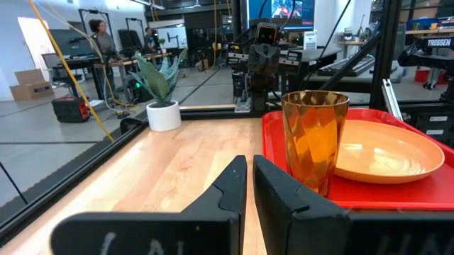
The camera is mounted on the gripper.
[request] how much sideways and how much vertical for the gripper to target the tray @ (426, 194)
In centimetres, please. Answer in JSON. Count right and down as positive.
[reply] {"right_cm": 29.4, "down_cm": 15.8}
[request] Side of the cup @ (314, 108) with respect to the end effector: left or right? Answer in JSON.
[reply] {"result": "right"}
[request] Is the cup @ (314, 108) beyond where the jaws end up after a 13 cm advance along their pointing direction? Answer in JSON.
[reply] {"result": true}
